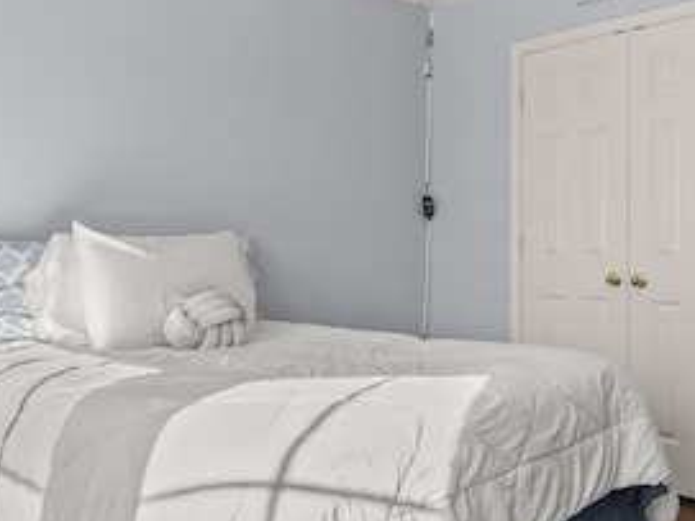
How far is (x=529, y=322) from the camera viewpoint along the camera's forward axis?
383 centimetres

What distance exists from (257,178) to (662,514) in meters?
2.35

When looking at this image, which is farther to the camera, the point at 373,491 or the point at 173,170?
the point at 173,170

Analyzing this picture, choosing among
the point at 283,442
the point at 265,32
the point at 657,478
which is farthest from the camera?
the point at 265,32

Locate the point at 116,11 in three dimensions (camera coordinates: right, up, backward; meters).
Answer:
(-0.89, 1.00, -3.19)

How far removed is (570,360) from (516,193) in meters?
2.07

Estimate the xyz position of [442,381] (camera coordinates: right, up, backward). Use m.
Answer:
(0.22, -0.26, -1.62)

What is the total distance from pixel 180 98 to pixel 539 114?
173 centimetres

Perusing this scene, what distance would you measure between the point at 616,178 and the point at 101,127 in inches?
88.6

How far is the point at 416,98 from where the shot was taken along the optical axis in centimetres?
427

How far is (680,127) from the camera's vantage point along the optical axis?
3.13 m

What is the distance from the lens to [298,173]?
378 centimetres

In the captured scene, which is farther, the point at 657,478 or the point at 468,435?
the point at 657,478

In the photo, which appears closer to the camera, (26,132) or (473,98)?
(26,132)

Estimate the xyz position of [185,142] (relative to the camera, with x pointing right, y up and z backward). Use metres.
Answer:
(-0.66, 0.51, -3.39)

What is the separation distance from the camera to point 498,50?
3967mm

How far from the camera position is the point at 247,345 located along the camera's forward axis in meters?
2.50

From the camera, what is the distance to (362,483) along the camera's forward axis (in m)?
1.32

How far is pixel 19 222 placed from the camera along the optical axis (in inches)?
116

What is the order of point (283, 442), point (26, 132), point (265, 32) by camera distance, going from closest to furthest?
1. point (283, 442)
2. point (26, 132)
3. point (265, 32)

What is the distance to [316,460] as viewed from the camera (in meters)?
1.30

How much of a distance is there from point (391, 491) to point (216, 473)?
0.30 meters

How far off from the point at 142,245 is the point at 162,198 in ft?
1.88
